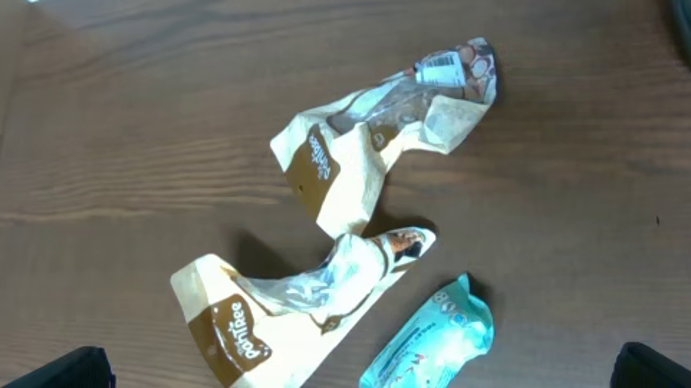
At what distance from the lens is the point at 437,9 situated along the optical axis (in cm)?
46.1

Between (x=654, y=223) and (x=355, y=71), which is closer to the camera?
(x=654, y=223)

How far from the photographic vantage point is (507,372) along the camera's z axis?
356mm

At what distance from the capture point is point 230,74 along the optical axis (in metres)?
0.53

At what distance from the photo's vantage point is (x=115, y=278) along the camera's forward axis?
50.9 cm

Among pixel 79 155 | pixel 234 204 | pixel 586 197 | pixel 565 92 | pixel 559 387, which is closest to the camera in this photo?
pixel 559 387

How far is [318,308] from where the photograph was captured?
0.38 m

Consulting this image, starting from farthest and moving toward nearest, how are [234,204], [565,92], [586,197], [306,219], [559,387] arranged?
[234,204] > [306,219] > [565,92] > [586,197] > [559,387]

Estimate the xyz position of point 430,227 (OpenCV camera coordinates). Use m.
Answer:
(0.073, 0.029, 0.406)

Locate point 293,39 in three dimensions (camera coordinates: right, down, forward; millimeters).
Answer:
(-57, -168, 512)

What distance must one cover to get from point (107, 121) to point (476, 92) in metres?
0.45

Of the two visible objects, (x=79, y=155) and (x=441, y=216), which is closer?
(x=441, y=216)

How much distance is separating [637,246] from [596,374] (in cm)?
9.9

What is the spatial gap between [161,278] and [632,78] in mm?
476

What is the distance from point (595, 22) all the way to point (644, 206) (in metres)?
0.16

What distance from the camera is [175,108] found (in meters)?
0.55

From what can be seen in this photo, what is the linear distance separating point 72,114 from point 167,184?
20.6 cm

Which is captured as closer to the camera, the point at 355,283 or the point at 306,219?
the point at 355,283

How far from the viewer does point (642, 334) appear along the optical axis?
1.096 ft

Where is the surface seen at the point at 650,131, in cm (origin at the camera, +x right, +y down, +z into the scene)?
(23.6, -4.8, 36.8)

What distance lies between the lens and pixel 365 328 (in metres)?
0.40

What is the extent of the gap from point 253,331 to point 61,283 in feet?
0.97

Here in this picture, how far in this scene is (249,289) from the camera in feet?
1.27
